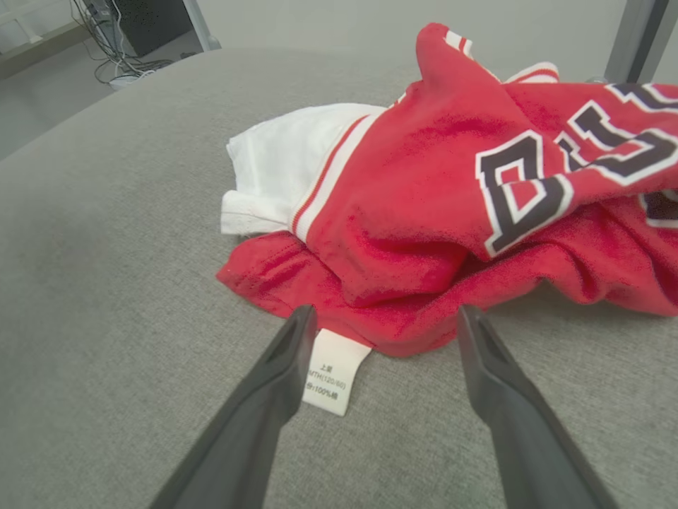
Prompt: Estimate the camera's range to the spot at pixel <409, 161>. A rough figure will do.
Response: Roughly 6 inches

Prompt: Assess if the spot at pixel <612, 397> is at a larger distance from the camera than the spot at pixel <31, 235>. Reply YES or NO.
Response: NO

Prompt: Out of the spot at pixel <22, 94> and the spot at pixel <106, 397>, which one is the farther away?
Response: The spot at pixel <22, 94>

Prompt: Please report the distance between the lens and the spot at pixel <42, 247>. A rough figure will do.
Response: Roughly 10 inches

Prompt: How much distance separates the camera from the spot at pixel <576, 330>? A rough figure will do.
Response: Roughly 5 inches

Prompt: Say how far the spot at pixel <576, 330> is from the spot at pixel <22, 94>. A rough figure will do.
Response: Roughly 94 inches

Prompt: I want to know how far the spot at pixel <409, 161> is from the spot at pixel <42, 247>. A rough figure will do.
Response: Roughly 11 inches

